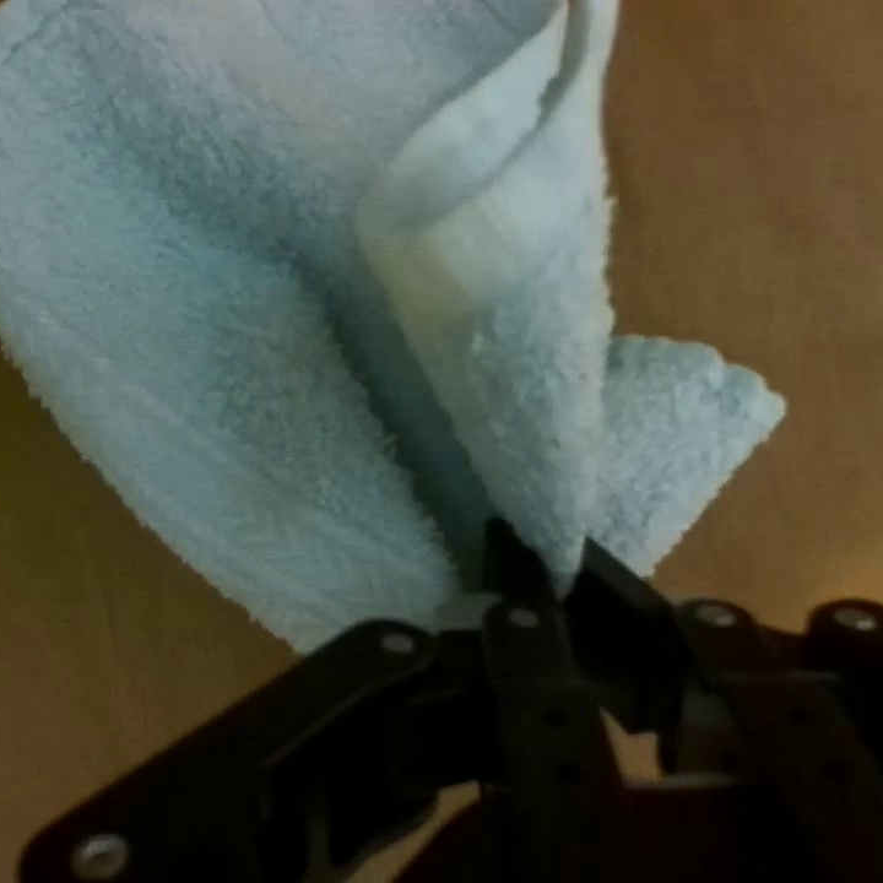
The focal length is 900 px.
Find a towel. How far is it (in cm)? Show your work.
Location: (261, 194)
Opposite edges: (44, 403), (605, 170)
Span in pixels = √((605 − 44)² + (403 − 170)²) = 607 px
Real span ≈ 10.9 cm
Depth = focal length × real span / span in pixels = 900 × 10.9 / 607 = 16.2 cm
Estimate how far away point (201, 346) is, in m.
0.167
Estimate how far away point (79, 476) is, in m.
0.220
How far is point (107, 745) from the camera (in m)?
0.216
